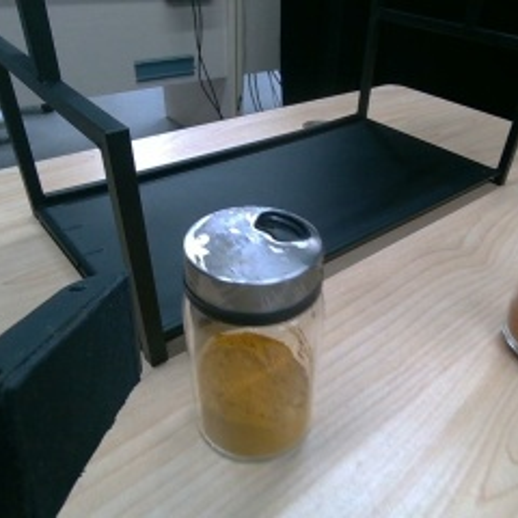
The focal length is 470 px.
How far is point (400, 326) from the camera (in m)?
0.324
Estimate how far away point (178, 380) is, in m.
0.274
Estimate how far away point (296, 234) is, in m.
0.200
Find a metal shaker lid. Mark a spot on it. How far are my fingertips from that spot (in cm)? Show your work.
Where the fingertips would meet: at (342, 290), depth ≈ 11.4 cm
Metal shaker lid: at (238, 268), depth ≈ 17.8 cm
Ahead = object depth - fingertip depth = 17.8 - 11.4 = 6.4 cm
Right of the fingertips ≈ -3.4 cm
Down from the fingertips ≈ -0.4 cm
Total distance = √(ahead² + right² + down²) = √(6.4² + (-3.4)² + (-0.4)²) = 7.3 cm
